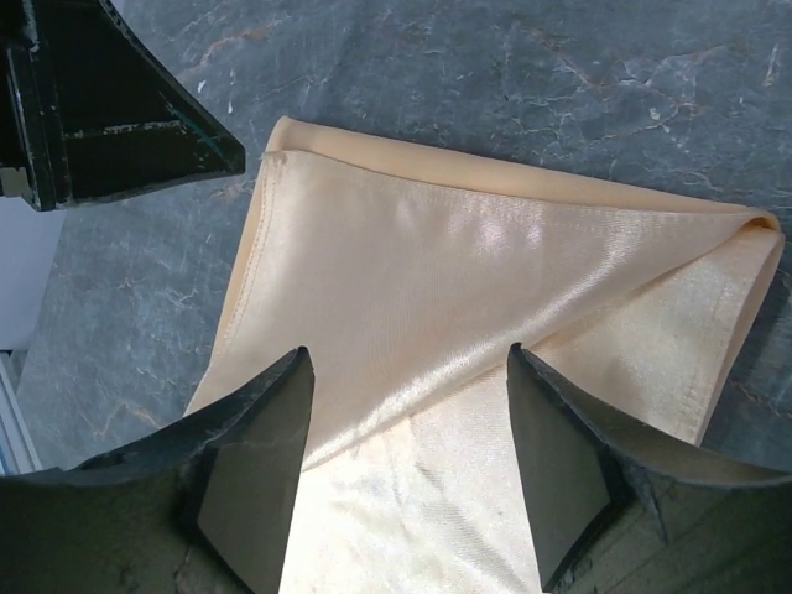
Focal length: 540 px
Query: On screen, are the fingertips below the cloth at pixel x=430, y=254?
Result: Yes.
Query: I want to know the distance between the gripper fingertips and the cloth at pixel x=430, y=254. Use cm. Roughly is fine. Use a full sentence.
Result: The distance from the fingertips to the cloth at pixel x=430, y=254 is 9 cm.
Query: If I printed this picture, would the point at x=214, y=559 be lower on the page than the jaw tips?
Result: Yes.
